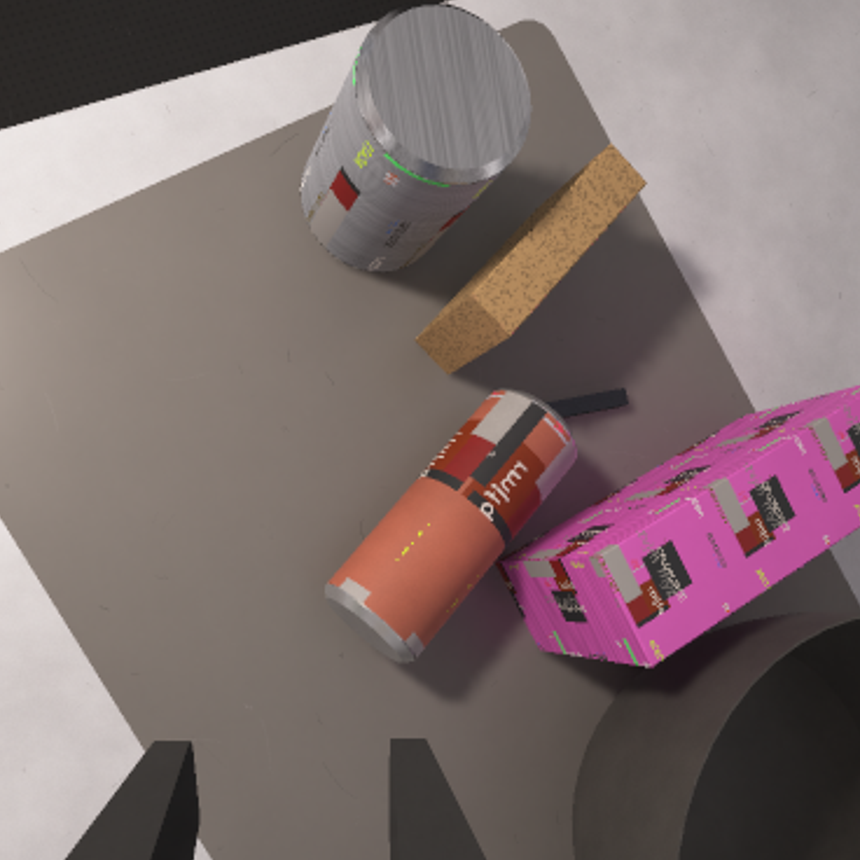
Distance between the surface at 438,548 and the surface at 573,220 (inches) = 6
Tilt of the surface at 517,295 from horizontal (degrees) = 0
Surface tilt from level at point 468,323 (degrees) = 90
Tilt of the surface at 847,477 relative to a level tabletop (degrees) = 0
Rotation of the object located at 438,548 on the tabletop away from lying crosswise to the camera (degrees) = 49
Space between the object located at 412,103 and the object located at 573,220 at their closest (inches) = 1
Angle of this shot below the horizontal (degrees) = 67
